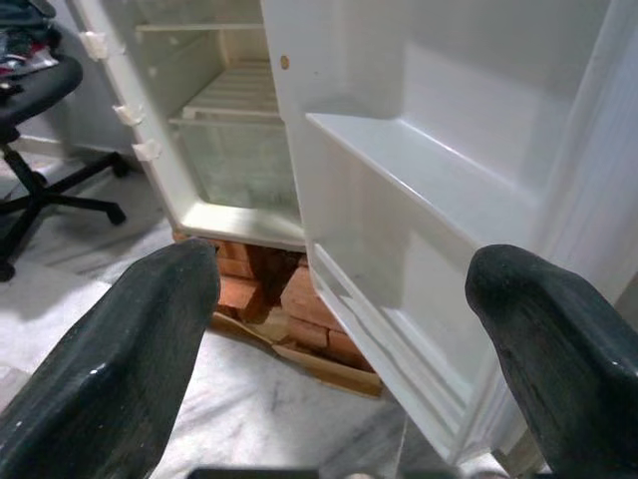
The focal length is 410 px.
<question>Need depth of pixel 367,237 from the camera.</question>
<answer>The estimated depth of pixel 367,237 from the camera is 56.4 centimeters.</answer>
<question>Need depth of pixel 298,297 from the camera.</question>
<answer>The estimated depth of pixel 298,297 from the camera is 82.2 centimeters.</answer>
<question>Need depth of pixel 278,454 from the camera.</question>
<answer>The estimated depth of pixel 278,454 from the camera is 77.9 centimeters.</answer>
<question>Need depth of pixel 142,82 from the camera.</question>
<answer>The estimated depth of pixel 142,82 from the camera is 74.8 centimeters.</answer>
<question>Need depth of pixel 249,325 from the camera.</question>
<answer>The estimated depth of pixel 249,325 from the camera is 96.8 centimeters.</answer>
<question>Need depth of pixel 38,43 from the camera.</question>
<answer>The estimated depth of pixel 38,43 from the camera is 109.7 centimeters.</answer>
